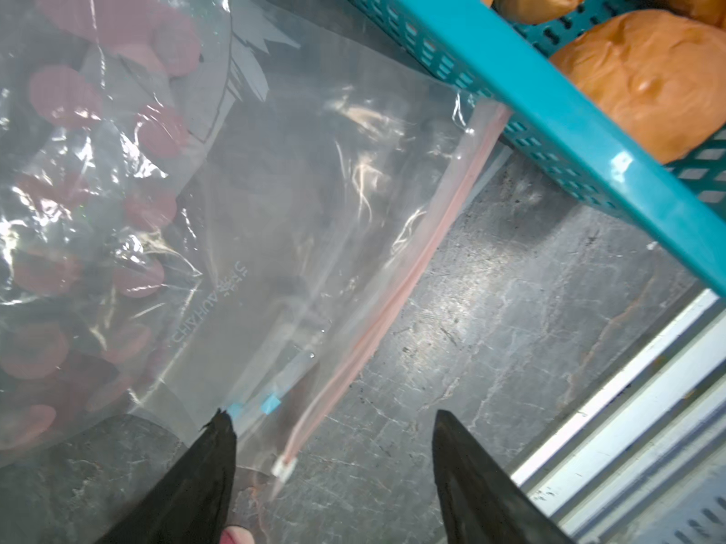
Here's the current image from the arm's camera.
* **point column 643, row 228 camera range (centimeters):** 10.1
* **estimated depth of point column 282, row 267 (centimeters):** 19.8
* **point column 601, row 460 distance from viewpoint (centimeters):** 22.5
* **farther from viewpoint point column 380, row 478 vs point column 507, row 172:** point column 380, row 478
